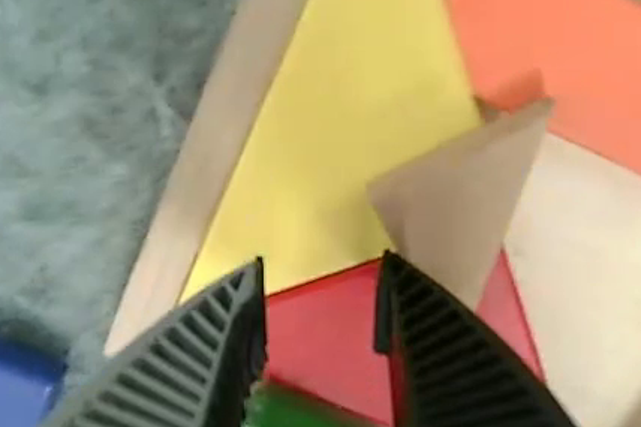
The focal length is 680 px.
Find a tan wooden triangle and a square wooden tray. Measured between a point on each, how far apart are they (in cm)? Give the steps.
Tan wooden triangle: at (463, 206), depth ≈ 10.8 cm
Square wooden tray: at (258, 27), depth ≈ 10.7 cm
Offset in the image plane ≈ 4.3 cm
Depth offset = 10.8 − 10.7 = 0.1 cm
Total distance = √(offset in the image plane² + depth offset²) = √(4.3² + 0.1²) = 4.3 cm
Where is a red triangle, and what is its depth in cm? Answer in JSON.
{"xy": [328, 340], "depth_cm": 12.1}
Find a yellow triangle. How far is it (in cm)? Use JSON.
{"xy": [342, 116], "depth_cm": 10.9}
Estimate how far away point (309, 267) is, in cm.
11.8
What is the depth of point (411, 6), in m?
0.101
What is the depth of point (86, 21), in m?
0.114
